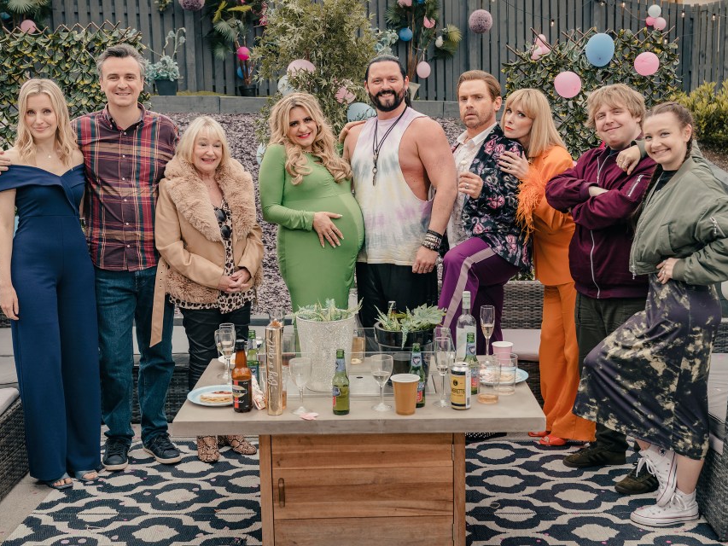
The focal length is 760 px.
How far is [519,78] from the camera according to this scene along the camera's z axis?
6.11m

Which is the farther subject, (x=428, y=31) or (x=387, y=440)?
(x=428, y=31)

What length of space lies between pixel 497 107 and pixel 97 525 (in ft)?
8.42

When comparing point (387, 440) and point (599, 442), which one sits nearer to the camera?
point (387, 440)

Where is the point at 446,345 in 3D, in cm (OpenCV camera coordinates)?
(29, 26, 267)

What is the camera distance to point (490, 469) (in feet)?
11.5

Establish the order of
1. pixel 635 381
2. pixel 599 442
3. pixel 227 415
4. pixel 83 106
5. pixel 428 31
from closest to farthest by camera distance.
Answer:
1. pixel 227 415
2. pixel 635 381
3. pixel 599 442
4. pixel 83 106
5. pixel 428 31

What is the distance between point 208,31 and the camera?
405 inches

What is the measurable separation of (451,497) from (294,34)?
4217mm

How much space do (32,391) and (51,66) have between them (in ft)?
10.0

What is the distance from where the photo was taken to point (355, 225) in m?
3.55

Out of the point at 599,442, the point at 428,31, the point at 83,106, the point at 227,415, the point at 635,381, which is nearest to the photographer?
the point at 227,415

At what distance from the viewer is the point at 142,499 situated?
10.7 ft

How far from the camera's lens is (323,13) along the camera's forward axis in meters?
5.76

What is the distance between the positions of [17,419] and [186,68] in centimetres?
768

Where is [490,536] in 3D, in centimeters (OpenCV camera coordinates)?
(48, 101, 289)

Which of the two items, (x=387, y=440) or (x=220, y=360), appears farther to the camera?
(x=220, y=360)

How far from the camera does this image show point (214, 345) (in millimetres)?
3664

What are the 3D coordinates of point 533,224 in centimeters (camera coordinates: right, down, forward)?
(83, -23, 366)

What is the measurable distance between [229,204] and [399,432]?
1.61 meters

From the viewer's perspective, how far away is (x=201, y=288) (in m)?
3.56

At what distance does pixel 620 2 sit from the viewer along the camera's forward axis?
1170 centimetres

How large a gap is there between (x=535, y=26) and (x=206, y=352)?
961 centimetres
